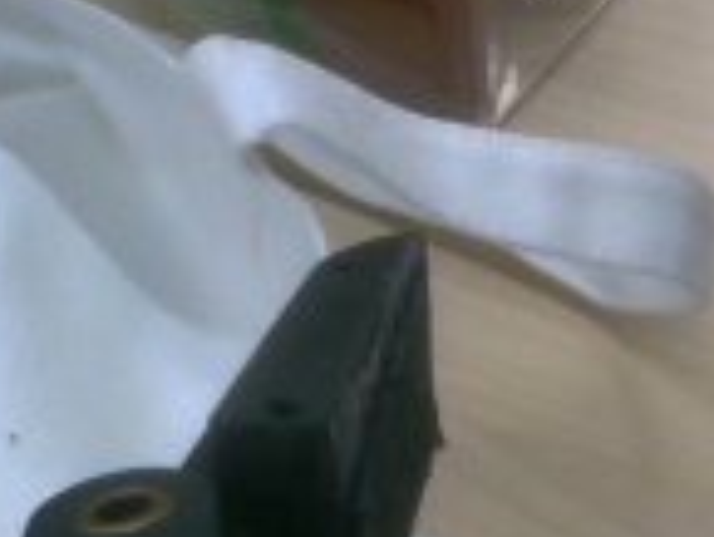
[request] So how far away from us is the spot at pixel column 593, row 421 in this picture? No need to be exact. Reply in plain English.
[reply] Estimated at 0.25 metres.
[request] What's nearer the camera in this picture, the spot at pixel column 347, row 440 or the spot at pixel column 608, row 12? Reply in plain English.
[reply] The spot at pixel column 347, row 440 is closer to the camera.
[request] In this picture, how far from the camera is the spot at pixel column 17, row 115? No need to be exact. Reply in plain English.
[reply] Maybe 0.28 metres.
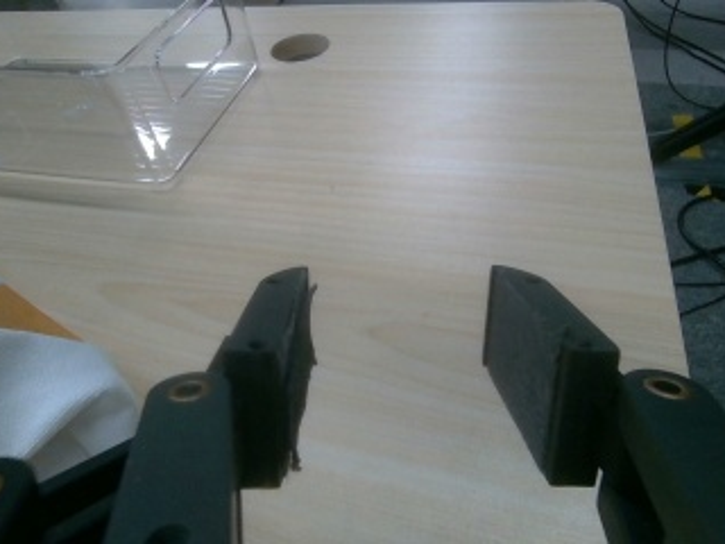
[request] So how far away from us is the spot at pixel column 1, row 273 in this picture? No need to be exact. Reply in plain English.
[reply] Estimated at 0.27 metres.
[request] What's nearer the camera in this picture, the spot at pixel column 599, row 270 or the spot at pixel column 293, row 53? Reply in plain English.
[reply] The spot at pixel column 599, row 270 is closer to the camera.
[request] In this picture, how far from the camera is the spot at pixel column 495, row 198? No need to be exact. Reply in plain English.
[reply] Maybe 0.27 metres.
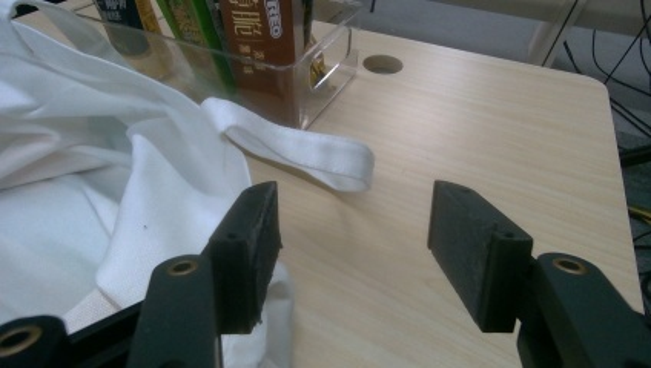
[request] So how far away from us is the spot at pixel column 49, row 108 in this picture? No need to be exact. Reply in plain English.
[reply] Estimated at 0.24 metres.
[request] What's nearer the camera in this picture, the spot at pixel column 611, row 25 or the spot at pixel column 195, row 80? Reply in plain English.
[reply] The spot at pixel column 195, row 80 is closer to the camera.
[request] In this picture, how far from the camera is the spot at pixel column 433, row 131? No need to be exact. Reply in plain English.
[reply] Maybe 0.33 metres.
